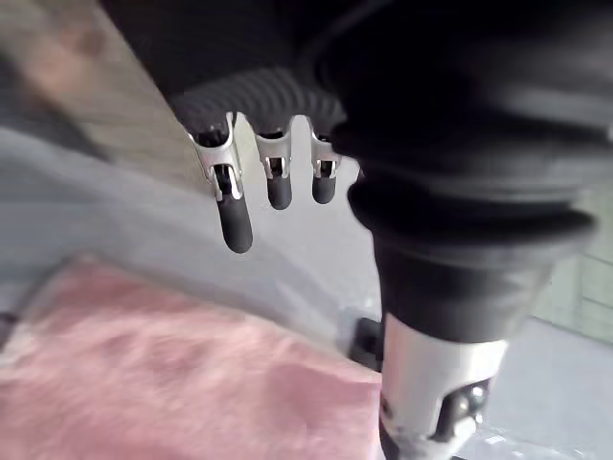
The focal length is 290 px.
* **the surface at (x=348, y=393) depth value:** 29.2 cm
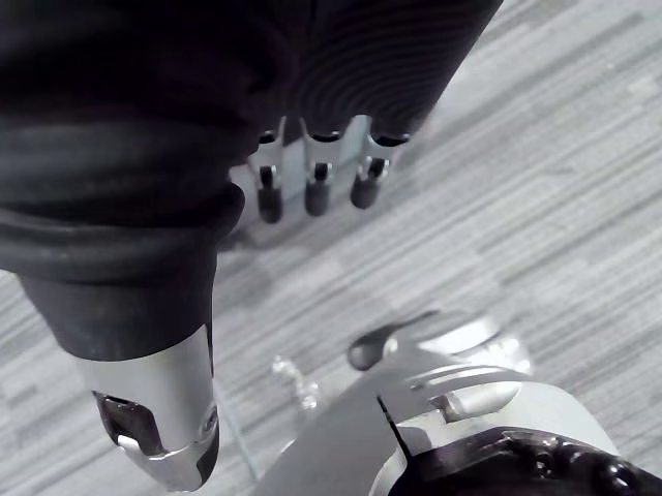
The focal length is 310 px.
* **the surface at (x=41, y=336) depth value:** 68.7 cm
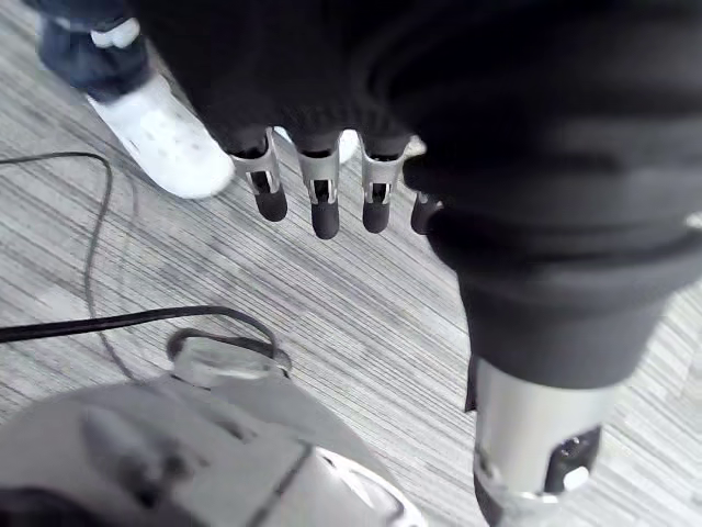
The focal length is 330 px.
* **the surface at (x=608, y=212) depth value:** 5.3 cm
